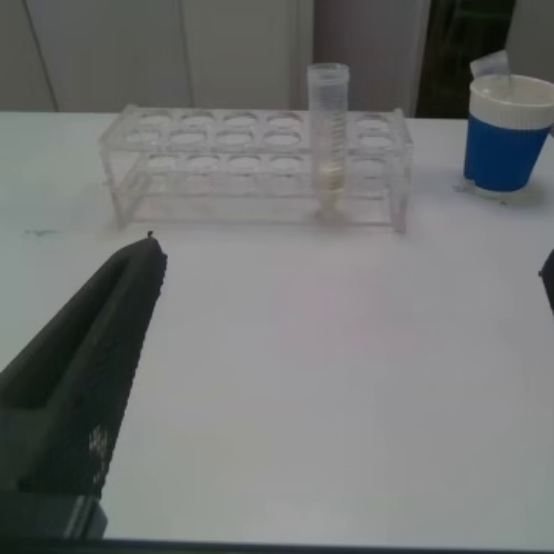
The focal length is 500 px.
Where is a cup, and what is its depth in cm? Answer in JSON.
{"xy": [516, 100], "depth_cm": 43.5}
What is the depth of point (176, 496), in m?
0.240
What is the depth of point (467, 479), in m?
0.248
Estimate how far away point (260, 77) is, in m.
1.127
